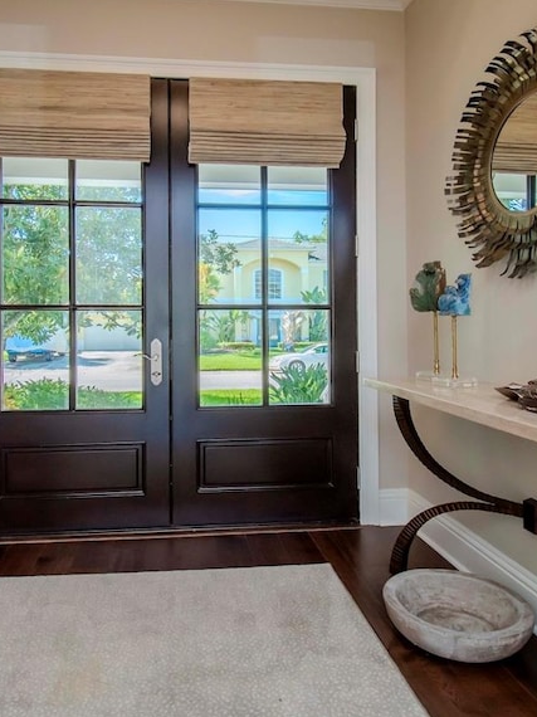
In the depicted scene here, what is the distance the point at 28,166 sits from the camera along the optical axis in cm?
268

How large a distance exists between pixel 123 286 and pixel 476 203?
1706mm

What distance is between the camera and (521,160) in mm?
1984

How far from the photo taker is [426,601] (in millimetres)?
2099

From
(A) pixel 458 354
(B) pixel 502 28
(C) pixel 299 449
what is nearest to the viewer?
(B) pixel 502 28

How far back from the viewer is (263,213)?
2853 millimetres

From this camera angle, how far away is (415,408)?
9.67ft

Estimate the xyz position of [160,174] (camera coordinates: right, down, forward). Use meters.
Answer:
(-0.56, -0.95, 2.76)

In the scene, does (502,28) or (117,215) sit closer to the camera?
(502,28)

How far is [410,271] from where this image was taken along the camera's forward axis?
294 cm

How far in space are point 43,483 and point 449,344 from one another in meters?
2.11

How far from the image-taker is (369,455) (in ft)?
9.93

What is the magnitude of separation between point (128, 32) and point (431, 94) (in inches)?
60.9

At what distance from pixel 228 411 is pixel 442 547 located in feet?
3.93

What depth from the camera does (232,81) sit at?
8.99 ft

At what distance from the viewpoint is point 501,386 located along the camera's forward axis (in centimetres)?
196

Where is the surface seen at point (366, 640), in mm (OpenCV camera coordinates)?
(322, 928, 1941)

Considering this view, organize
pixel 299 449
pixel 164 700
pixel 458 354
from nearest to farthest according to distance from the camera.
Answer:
pixel 164 700
pixel 458 354
pixel 299 449

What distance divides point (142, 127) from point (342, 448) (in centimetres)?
195

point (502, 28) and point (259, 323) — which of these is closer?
point (502, 28)

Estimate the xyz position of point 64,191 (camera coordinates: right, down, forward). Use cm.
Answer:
(-103, -85, 271)

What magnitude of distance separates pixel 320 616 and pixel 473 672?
0.52 m

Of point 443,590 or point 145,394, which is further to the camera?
point 145,394
